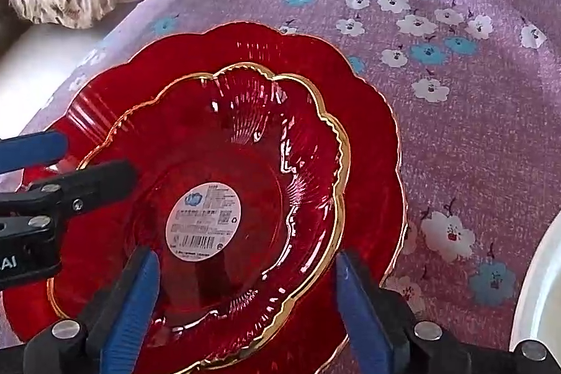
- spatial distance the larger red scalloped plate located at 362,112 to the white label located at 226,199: 80 mm
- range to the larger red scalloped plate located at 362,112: 152 mm
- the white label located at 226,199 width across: 44 mm
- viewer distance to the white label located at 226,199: 190 mm
